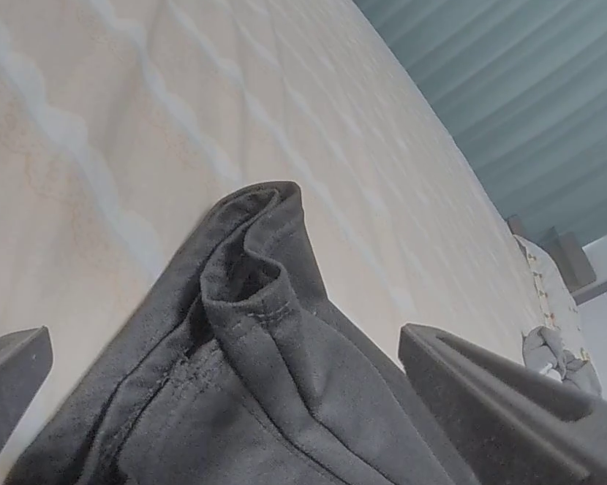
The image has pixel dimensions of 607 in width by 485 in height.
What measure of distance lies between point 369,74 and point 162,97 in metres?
0.545

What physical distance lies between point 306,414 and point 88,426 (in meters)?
0.081

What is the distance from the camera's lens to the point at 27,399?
3.02 inches

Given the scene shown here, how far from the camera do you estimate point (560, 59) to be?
133.6 cm

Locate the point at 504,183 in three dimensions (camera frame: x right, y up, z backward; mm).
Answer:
(961, 239, -1738)

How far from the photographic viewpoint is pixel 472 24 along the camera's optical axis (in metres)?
1.326

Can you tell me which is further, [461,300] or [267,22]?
[461,300]

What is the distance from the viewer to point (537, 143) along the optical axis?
5.178 feet

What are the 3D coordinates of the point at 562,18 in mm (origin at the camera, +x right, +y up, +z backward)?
(1092, 811, -1236)

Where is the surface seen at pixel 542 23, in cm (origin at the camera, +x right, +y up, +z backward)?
(100.8, 80.3, -126.5)

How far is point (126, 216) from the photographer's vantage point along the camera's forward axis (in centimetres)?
14.3

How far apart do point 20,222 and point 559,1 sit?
181.8 cm

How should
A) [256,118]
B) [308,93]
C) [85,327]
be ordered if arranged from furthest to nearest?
[308,93] > [256,118] > [85,327]

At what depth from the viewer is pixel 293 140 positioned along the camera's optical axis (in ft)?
0.930

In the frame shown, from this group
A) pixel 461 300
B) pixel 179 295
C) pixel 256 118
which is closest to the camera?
pixel 179 295

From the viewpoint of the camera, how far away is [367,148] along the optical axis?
0.419 meters

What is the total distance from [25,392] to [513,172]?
1.958 metres

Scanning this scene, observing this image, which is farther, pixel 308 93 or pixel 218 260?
pixel 308 93

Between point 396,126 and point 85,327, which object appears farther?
point 396,126

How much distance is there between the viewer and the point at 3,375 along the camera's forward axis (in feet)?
0.214

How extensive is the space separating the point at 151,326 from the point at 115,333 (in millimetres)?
13

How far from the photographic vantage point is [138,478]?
0.101 m

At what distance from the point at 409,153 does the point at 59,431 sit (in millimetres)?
578
